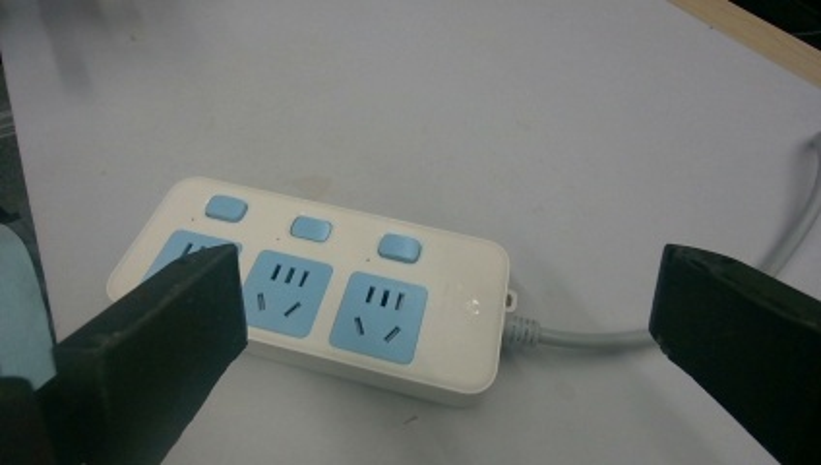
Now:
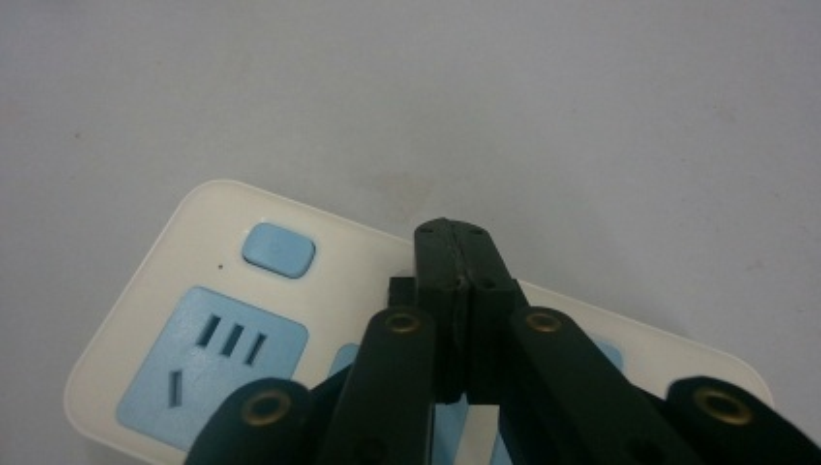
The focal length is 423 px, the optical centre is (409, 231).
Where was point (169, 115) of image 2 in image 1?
[161, 155]
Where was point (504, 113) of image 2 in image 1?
[378, 137]
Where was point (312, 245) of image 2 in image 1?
[245, 204]
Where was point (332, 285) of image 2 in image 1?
[256, 223]
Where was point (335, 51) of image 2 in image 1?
[269, 110]
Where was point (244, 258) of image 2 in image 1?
[206, 214]
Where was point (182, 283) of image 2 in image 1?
[171, 229]
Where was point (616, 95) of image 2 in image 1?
[452, 121]
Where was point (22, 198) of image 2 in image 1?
[68, 210]
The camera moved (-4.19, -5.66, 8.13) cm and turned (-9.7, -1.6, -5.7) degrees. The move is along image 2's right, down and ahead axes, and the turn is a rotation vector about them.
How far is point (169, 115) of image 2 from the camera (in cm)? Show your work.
Same point in image 1: (161, 155)
Lens distortion: small
With the camera's turn undone = (161, 155) rotated by (9.7, 1.6, 5.7) degrees = (177, 55)
Disparity in y = 55 − 115 = -60 px
Pixels from centre = 55 − 231 = -176 px
Depth = (focal length × move down − pixels from centre × move ahead) ÷ disparity = (423 × (-5.66) − (-176) × 8.13) ÷ (-60) = (-2394.18 − (-1430.88)) ÷ (-60) = -963.3 ÷ (-60) = 16.1 cm
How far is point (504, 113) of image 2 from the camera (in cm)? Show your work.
Same point in image 1: (378, 137)
Lens distortion: small
With the camera's turn undone = (378, 137) rotated by (9.7, 1.6, 5.7) degrees = (402, 56)
Disparity in x = 402 − 504 = -102 px
Pixels from centre = 402 − 409 = -7 px
Depth = (focal length × move right − pixels from centre × move ahead) ÷ disparity = (423 × (-4.19) − (-7) × 8.13) ÷ (-102) = (-1772.37 − (-56.91)) ÷ (-102) = -1715.46 ÷ (-102) = 16.8 cm
